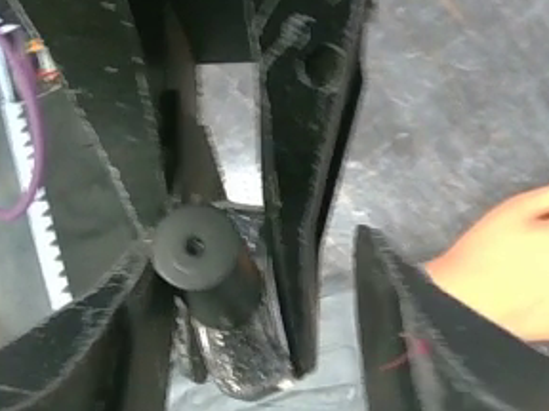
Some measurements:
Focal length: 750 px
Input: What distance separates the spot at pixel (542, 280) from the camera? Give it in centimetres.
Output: 42.0 centimetres.
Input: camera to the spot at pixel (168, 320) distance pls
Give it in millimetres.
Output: 131 millimetres.
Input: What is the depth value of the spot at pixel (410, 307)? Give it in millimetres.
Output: 103 millimetres.
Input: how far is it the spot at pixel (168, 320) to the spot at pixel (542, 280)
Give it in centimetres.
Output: 33.5 centimetres.
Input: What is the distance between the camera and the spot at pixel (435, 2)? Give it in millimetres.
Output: 488 millimetres.
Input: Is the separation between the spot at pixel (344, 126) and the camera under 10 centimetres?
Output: Nope.
